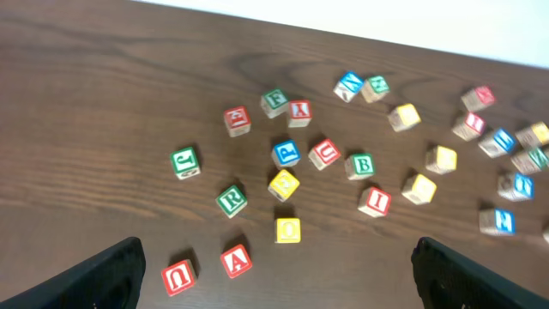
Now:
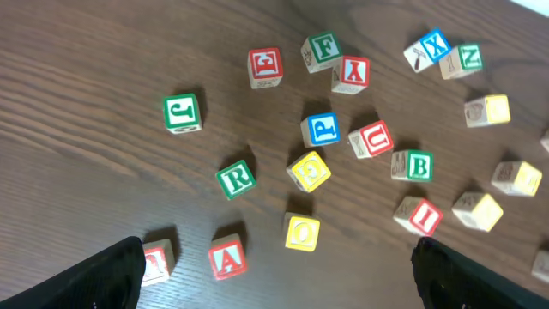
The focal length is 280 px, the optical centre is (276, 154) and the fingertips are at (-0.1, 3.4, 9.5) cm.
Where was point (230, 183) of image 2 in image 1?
[227, 203]
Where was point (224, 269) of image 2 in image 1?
[235, 269]
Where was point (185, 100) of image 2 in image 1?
[186, 152]
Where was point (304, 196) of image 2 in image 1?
[285, 206]
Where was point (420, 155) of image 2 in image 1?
[362, 157]
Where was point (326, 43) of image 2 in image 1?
[276, 96]
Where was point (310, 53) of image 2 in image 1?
[266, 105]
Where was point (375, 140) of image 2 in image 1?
[325, 152]
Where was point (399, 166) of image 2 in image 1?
[350, 168]
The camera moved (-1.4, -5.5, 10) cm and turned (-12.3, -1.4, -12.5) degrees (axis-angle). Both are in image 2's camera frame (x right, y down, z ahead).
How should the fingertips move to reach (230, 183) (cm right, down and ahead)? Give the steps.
Same point in image 1: (227, 203)
Lens distortion: small
Corrected for the turn = (227, 203) rotated by (12.3, 1.4, 12.5) degrees = (232, 132)
Disparity in y = 132 - 183 = -51 px
Pixels from centre = 132 - 154 = -22 px
Depth = (focal length * move down - pixels from centre * move ahead) / disparity = (280 * (-5.5) - (-22) * 10) / (-51) = (-1540 - (-220)) / (-51) = -1320 / (-51) = 25.9 cm
Right of the camera = (x - centre x) * depth / focal length = (230 - 276) * 25.9 / 280 = -4.3 cm
Down from the camera = (y - centre y) * depth / focal length = (183 - 154) * 25.9 / 280 = 2.7 cm
From the fingertips = (right, down, depth) - fingertips = (-4.3, 2.7, 25.9) - (-0.1, 3.4, 9.5) = (-4.2, -0.7, 16.4) cm
Would the fingertips close on that exact spot? no
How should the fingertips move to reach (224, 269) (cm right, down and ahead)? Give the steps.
Same point in image 1: (235, 269)
Lens distortion: small
Corrected for the turn = (235, 269) rotated by (12.3, 1.4, 12.5) degrees = (228, 194)
Disparity in y = 194 - 269 = -75 px
Pixels from centre = 194 - 154 = 40 px
Depth = (focal length * move down - pixels from centre * move ahead) / disparity = (280 * (-5.5) - 40 * 10) / (-75) = (-1540 - 400) / (-75) = -1940 / (-75) = 25.9 cm
Right of the camera = (x - centre x) * depth / focal length = (224 - 276) * 25.9 / 280 = -4.8 cm
Down from the camera = (y - centre y) * depth / focal length = (269 - 154) * 25.9 / 280 = 10.6 cm
From the fingertips = (right, down, depth) - fingertips = (-4.8, 10.6, 25.9) - (-0.1, 3.4, 9.5) = (-4.7, 7.2, 16.4) cm
Would the fingertips close on that exact spot? no
